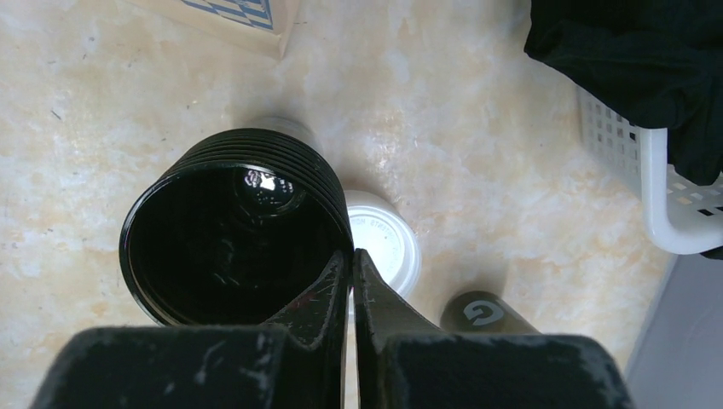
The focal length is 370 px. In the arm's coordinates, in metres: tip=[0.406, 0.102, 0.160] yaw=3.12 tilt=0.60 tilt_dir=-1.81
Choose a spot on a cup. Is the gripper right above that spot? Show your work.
Cup: at (230, 225)
Going straight down, the gripper lands at: (328, 181)
Offset right in the picture ≈ -0.057 m
Offset up in the picture ≈ -0.002 m
Picture right, in the arm's axes = (cos(yaw), sin(yaw)) = (cos(3.12), sin(3.12)) = (-1.000, 0.022)
Picture up, in the arm's axes = (-sin(yaw), cos(yaw)) = (-0.022, -1.000)
Move = offset right * picture right + offset up * picture up = -0.057 * (-1.000, 0.022) + (-0.002) * (-0.022, -1.000) = (0.057, 0.001) m
New position = tip + move = (0.406, 0.102) + (0.057, 0.001) = (0.463, 0.103) m
Length of the move = sqrt(0.057^2 + 0.001^2) = 0.057 m
Lined up (within 0.02 m)? 0.057 >= 0.02, so no
